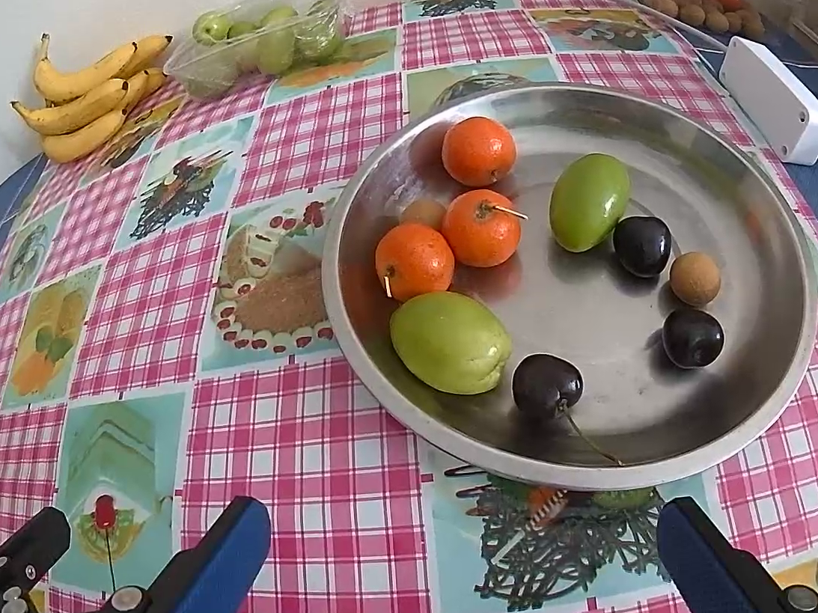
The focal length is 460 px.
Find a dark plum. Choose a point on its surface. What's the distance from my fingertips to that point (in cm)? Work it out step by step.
Where the fingertips would meet: at (464, 495), depth ≈ 12.9 cm
Dark plum: at (547, 383), depth ≈ 17.6 cm
Ahead = object depth − fingertip depth = 17.6 − 12.9 = 4.7 cm
Right of the fingertips ≈ 3.3 cm
Down from the fingertips ≈ -3.1 cm
Distance = √(ahead² + right² + down²) = √(4.7² + 3.3² + (-3.1)²) = 6.5 cm
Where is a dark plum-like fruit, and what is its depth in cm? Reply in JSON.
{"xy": [639, 238], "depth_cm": 19.8}
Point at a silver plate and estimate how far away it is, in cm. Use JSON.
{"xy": [672, 424], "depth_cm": 17.7}
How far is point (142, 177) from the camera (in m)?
0.316
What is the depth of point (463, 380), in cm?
17.6
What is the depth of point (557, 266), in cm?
22.2
